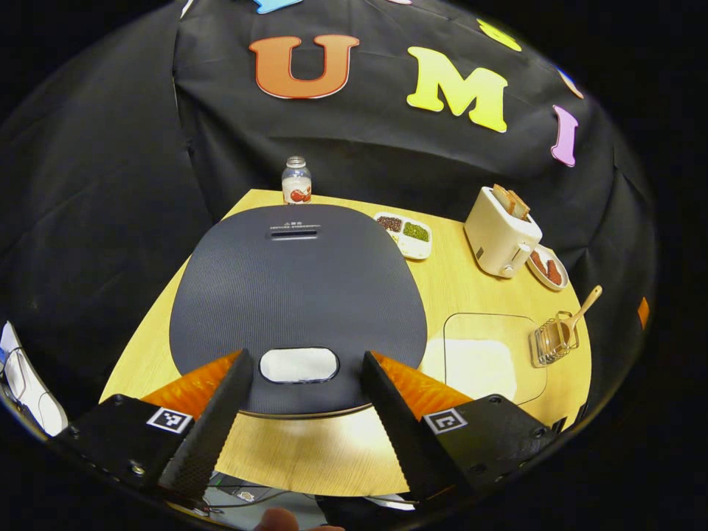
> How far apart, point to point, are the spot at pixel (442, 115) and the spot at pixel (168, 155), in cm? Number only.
85.0
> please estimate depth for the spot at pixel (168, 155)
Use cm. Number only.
48.1
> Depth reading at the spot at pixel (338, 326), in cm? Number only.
16.9
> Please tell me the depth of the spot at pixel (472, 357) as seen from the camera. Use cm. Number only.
33.8
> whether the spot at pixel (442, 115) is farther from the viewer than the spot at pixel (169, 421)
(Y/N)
Y.
